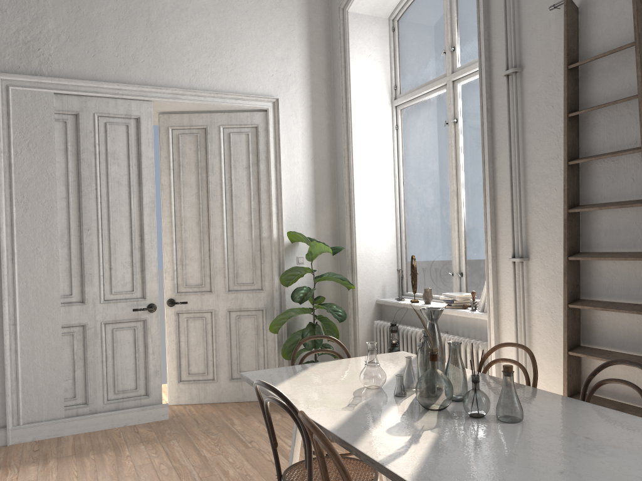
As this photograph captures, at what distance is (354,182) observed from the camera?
5343 mm

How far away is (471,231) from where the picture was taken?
4607mm

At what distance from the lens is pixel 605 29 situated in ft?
9.41

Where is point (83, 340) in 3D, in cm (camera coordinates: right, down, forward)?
(-200, 80, 467)

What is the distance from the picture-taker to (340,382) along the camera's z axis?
283 cm

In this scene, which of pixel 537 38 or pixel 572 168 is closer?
pixel 572 168

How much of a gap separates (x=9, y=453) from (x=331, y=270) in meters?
3.14

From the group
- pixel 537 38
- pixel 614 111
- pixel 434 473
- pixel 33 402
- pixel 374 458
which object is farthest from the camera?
pixel 33 402

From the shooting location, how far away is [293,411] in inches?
87.2

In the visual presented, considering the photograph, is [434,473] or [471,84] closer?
[434,473]

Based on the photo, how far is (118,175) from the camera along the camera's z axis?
4.81 meters

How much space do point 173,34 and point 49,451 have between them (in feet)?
11.9

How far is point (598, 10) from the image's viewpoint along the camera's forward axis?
9.53ft

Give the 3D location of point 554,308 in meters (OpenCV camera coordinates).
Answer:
(1.35, 0.37, 3.22)

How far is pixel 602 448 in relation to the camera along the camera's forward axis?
1.84 m

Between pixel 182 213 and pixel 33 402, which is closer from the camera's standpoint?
pixel 33 402

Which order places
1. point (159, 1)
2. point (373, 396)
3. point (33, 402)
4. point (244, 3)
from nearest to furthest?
1. point (373, 396)
2. point (33, 402)
3. point (159, 1)
4. point (244, 3)

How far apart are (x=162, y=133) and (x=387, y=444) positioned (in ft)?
13.8

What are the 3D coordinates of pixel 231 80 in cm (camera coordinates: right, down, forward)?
(-84, -155, 521)

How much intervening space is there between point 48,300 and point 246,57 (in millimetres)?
2804

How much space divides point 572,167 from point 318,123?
3048 millimetres

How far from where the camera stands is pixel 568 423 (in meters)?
2.09

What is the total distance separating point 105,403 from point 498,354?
3.24 metres
